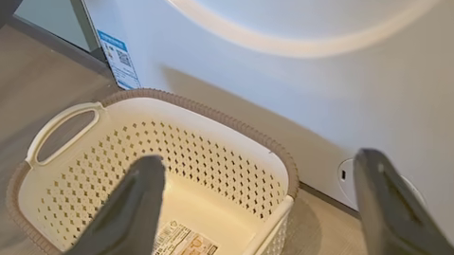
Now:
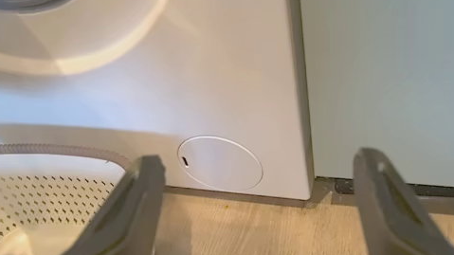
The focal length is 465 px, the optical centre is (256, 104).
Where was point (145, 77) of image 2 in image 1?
[344, 83]
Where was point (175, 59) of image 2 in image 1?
[389, 79]
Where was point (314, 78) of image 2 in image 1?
out of view
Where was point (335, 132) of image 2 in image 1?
out of view
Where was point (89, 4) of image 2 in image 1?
out of view
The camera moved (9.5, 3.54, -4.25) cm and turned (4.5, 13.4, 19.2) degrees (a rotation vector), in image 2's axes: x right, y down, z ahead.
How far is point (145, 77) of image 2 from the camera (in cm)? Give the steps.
Match in image 1: (344, 83)
Lens distortion: small
Corrected for the turn = (344, 83) rotated by (-4.5, -13.4, -19.2) degrees = (231, 110)
Shift in x = 231 - 145 = 86 px
Pixels from centre = 231 - 256 = -25 px
Depth = (focal length * move right - pixels from centre * move ahead) / shift = (465 * 9.5 - (-25) * (-4.25)) / 86 = (4417.5 - 106.25) / 86 = 4311.25 / 86 = 50.1 cm
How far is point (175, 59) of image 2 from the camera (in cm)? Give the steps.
Match in image 1: (389, 79)
Lens distortion: small
Corrected for the turn = (389, 79) rotated by (-4.5, -13.4, -19.2) degrees = (270, 92)
Shift in x = 270 - 175 = 95 px
Pixels from centre = 270 - 256 = 14 px
Depth = (focal length * move right - pixels from centre * move ahead) / shift = (465 * 9.5 - 14 * (-4.25)) / 95 = (4417.5 - (-59.5)) / 95 = 4477 / 95 = 47.1 cm
